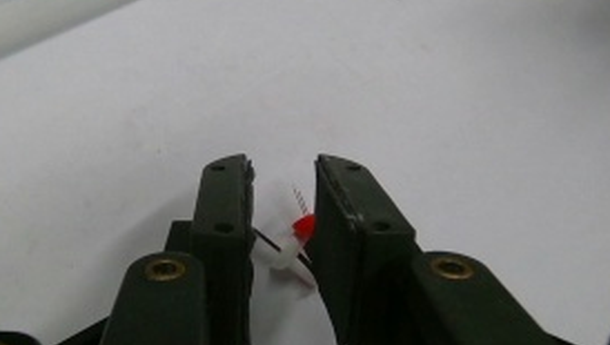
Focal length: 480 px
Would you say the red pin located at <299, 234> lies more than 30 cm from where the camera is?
No

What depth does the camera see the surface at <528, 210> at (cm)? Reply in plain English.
Around 15.6 cm.

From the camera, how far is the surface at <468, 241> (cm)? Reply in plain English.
The camera is 14.1 cm from the surface at <468, 241>.

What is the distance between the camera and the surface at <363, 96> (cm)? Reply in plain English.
That's 16.1 cm.

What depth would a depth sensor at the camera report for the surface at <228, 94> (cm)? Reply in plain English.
Close to 14.3 cm.

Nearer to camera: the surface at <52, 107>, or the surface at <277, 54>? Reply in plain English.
The surface at <52, 107>.

